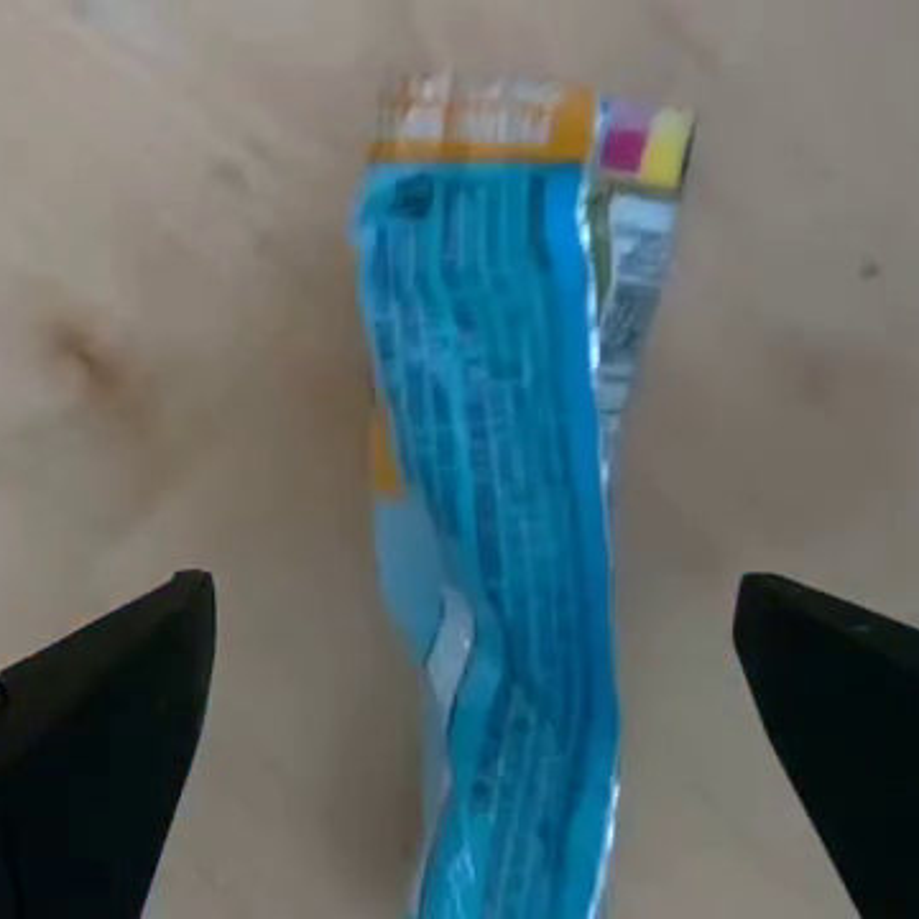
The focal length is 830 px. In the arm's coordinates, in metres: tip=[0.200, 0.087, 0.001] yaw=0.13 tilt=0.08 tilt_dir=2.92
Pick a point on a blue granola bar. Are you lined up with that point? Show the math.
Blue granola bar: pixel (499, 560)
Spot straight below the gripper: (481, 605)
Offset right in the image ≈ 0.002 m
Offset up in the image ≈ 0.011 m
Image right, in the arm's axes = (cos(yaw), sin(yaw)) = (cos(0.13), sin(0.13)) = (0.992, 0.130)
Image up, in the arm's axes = (-sin(yaw), cos(yaw)) = (-0.130, 0.992)
Move = offset right × image right + offset up × image up = 0.002 × (0.992, 0.130) + 0.011 × (-0.130, 0.992) = (0.001, 0.011) m
New position = tip + move = (0.200, 0.087) + (0.001, 0.011) = (0.201, 0.098) m
Distance to move = √(0.001² + 0.011²) = 0.011 m
Lined up (within 0.02 m)? 0.011 < 0.02, so yes
